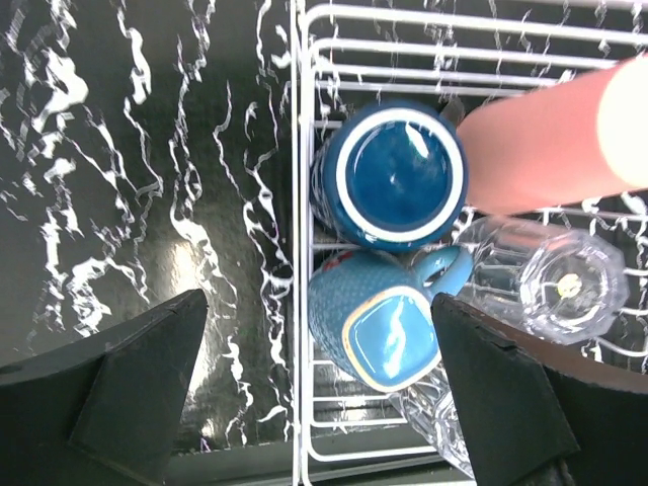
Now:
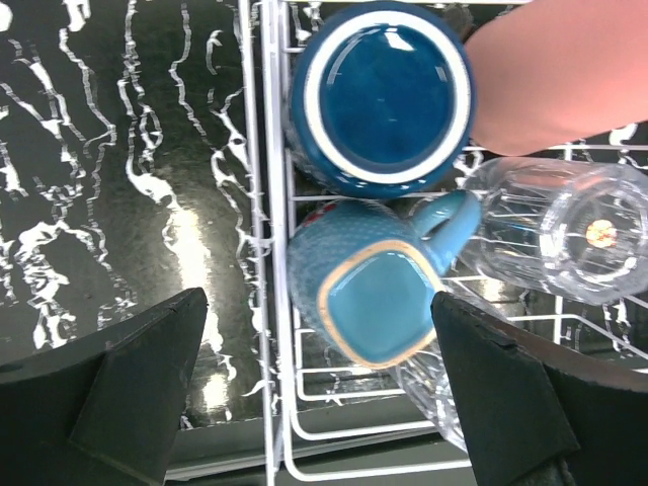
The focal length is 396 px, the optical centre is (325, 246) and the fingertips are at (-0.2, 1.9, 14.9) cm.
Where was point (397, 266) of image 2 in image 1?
[407, 308]
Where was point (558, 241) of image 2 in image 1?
[534, 290]
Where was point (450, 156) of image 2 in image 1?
[447, 220]
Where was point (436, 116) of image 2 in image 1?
[438, 190]
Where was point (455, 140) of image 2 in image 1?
[451, 208]
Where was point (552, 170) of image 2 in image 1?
[531, 231]
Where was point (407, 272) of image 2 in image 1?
[414, 313]
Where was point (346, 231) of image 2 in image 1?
[364, 277]
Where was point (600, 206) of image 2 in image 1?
[570, 262]
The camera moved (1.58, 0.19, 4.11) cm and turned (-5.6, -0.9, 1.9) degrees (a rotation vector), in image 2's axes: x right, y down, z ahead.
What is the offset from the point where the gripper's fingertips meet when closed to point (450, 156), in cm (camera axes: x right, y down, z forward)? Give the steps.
Same point in image 1: (447, 220)
Lens distortion: small
Corrected for the turn = (447, 220) rotated by (5.6, 0.9, -1.9) degrees = (454, 176)
Disparity in y = 176 - 156 = 20 px
Pixels from centre = 176 - 246 = -70 px
Depth = (focal length * move down - pixels from centre * move ahead) / disparity = (396 * 0.19 - (-70) * 4.11) / 20 = (75.24 - (-287.7)) / 20 = 362.94 / 20 = 18.1 cm
Right of the camera = (x - centre x) * depth / focal length = (450 - 325) * 18.1 / 396 = 5.7 cm
Down from the camera = (y - centre y) * depth / focal length = (156 - 246) * 18.1 / 396 = -4.1 cm
Offset = (right, down, depth) - fingertips = (5.7, -4.1, 18.1) - (-0.2, 1.9, 14.9) = (5.9, -6.0, 3.2) cm
If I closed now, would that point be between the fingertips? no
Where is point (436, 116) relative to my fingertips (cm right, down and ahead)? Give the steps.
Same point in image 1: (438, 190)
Lens distortion: small
Corrected for the turn = (438, 190) rotated by (5.6, 0.9, -1.9) degrees = (444, 146)
Disparity in y = 146 - 116 = 30 px
Pixels from centre = 146 - 246 = -100 px
Depth = (focal length * move down - pixels from centre * move ahead) / disparity = (396 * 0.19 - (-100) * 4.11) / 30 = (75.24 - (-411)) / 30 = 486.24 / 30 = 16.2 cm
Right of the camera = (x - centre x) * depth / focal length = (436 - 325) * 16.2 / 396 = 4.5 cm
Down from the camera = (y - centre y) * depth / focal length = (116 - 246) * 16.2 / 396 = -5.3 cm
Offset = (right, down, depth) - fingertips = (4.5, -5.3, 16.2) - (-0.2, 1.9, 14.9) = (4.7, -7.2, 1.3) cm
If I closed now, would that point be between the fingertips? no
